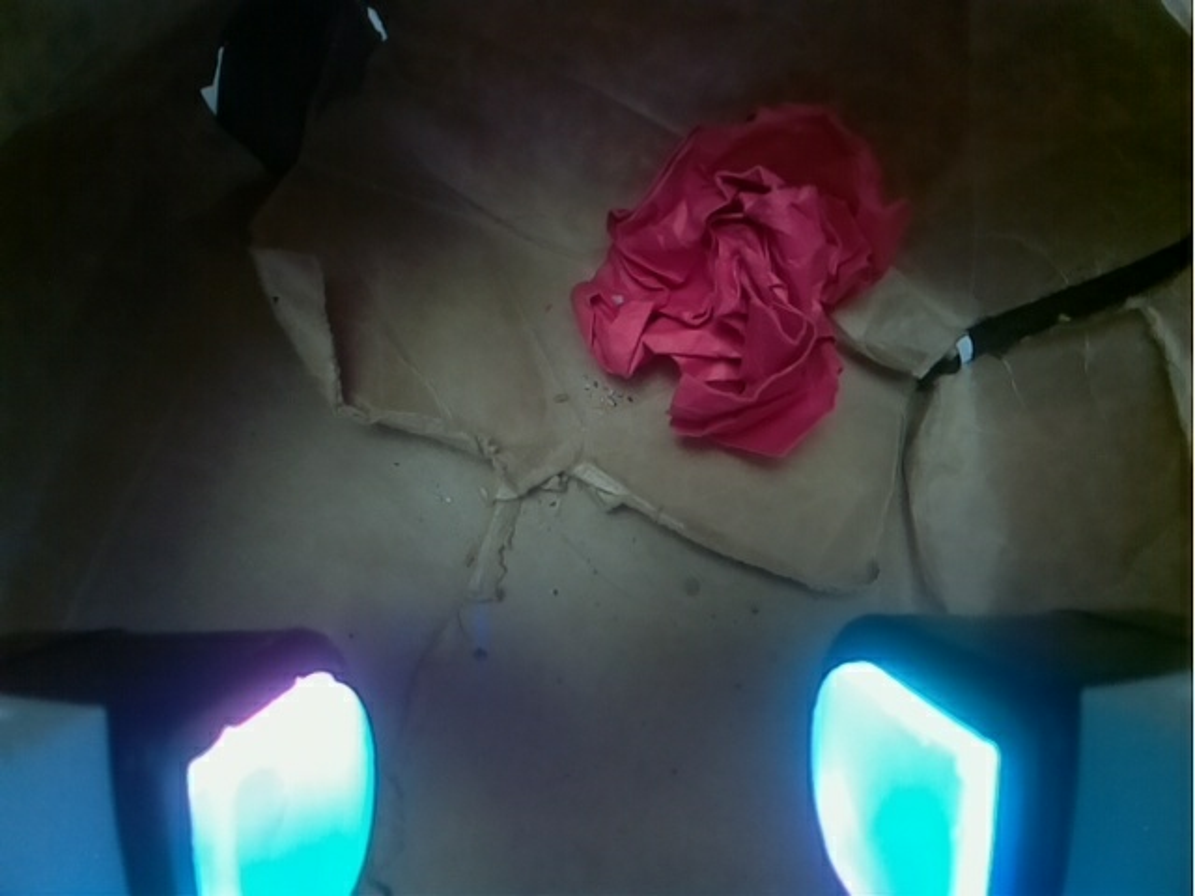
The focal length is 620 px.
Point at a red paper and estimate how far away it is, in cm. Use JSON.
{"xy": [766, 224], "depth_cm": 10.9}
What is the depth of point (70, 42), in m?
0.083
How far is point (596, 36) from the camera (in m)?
0.121
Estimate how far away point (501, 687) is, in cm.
12.2
